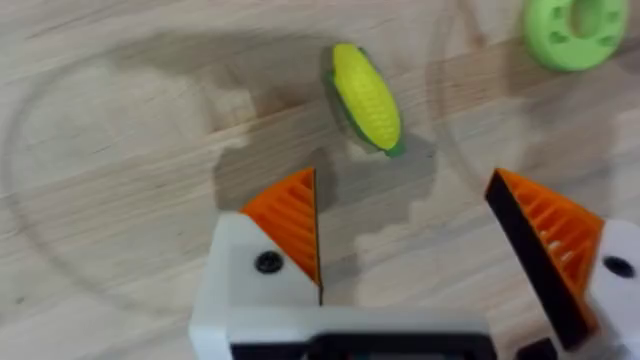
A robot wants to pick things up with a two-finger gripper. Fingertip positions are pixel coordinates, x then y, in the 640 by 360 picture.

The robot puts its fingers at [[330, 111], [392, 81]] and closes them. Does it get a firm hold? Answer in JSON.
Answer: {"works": true}

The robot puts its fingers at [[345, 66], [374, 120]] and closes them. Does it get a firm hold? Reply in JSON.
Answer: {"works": false, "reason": "too_narrow"}

